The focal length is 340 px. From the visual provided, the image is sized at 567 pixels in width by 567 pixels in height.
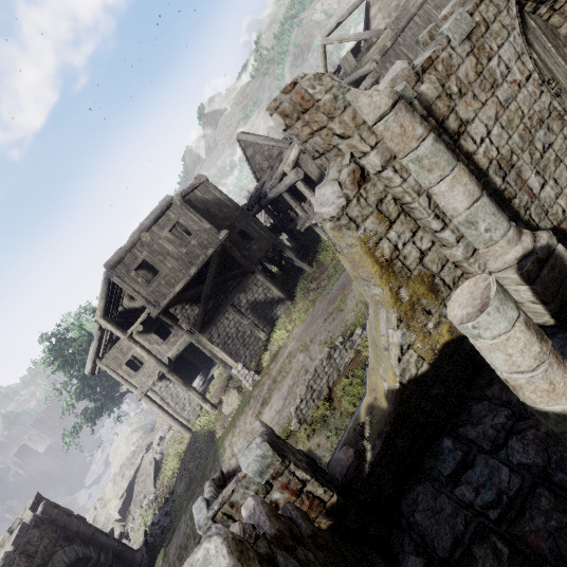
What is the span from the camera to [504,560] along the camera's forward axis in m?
4.46

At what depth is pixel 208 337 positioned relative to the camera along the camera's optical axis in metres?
18.2

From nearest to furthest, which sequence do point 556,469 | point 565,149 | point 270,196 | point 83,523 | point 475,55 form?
point 556,469 → point 475,55 → point 565,149 → point 83,523 → point 270,196

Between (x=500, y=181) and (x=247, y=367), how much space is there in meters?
13.5

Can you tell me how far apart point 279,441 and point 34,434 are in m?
91.8

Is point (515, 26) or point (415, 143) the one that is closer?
point (415, 143)

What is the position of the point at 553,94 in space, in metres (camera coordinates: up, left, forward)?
(3.75, -5.33, 7.00)

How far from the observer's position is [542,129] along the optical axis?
6896 millimetres

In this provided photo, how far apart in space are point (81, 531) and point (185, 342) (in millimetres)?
9728

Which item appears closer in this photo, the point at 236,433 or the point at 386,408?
the point at 386,408

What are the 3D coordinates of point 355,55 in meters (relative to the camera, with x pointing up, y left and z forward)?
(18.76, -5.88, 27.94)

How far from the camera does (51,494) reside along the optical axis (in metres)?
62.7

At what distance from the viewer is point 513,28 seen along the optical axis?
21.7 ft

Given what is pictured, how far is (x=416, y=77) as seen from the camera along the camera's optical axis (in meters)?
5.79

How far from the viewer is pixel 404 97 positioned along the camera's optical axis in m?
5.35

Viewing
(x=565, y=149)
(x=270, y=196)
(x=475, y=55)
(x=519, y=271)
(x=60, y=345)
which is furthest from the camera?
(x=60, y=345)

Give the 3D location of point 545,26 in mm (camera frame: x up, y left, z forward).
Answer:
(5338, -5413, 7310)

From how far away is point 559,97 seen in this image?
7463mm

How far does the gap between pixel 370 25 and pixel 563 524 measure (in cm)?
3124

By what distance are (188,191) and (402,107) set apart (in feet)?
48.3

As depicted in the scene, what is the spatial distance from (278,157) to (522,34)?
50.4ft

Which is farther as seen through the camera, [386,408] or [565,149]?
[565,149]

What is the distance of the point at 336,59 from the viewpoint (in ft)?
252
